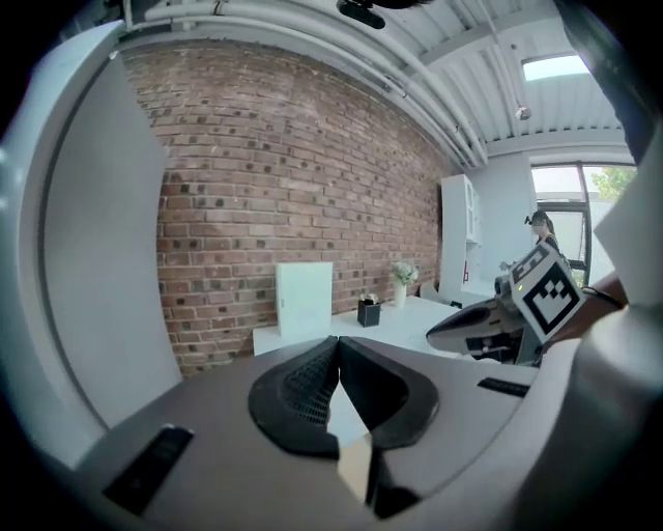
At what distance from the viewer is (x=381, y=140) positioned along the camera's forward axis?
1.20 meters

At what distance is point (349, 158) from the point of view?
0.99 metres

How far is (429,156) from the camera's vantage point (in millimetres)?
1744

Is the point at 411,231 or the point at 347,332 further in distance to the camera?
the point at 411,231

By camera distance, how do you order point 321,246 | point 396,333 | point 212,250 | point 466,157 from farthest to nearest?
1. point 466,157
2. point 321,246
3. point 396,333
4. point 212,250

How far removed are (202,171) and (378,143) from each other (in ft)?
4.44

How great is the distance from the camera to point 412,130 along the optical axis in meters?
1.55

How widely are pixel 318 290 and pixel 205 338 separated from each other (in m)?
0.56

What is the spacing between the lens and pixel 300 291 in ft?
2.16

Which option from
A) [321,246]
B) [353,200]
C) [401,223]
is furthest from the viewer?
[401,223]

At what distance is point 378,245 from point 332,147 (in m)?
0.77

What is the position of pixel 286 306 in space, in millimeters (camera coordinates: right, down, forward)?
(-201, 181, 621)

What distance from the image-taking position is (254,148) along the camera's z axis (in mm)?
639

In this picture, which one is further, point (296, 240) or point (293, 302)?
point (296, 240)

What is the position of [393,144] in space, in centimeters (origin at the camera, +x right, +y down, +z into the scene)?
(58.3, -118.7, 129.8)

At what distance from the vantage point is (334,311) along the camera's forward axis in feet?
3.06

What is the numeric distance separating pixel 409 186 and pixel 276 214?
1400 mm

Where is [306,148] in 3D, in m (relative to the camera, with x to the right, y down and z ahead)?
(-0.171, -0.678, 0.802)

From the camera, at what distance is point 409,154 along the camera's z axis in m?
1.46

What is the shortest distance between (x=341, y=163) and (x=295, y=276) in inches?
32.23

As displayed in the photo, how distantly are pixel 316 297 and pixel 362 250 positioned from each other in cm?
51.7

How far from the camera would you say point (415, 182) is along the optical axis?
152.0 cm

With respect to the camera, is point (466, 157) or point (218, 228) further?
point (466, 157)
